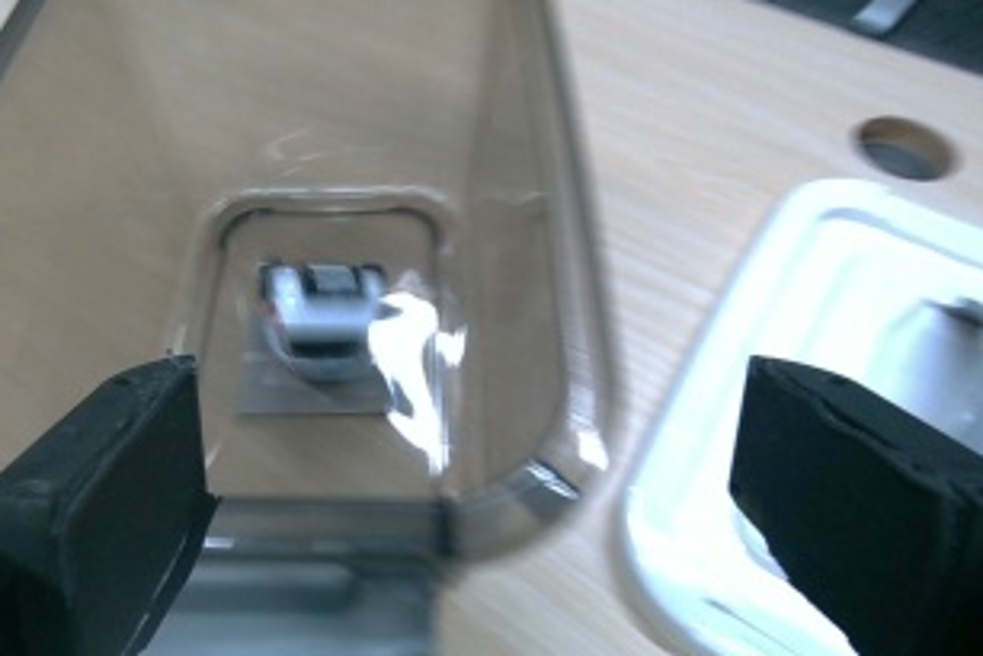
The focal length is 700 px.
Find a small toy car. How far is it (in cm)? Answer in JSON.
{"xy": [321, 296], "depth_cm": 27.1}
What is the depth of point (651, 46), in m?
0.41
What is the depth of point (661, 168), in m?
0.35
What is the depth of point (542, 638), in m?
0.23
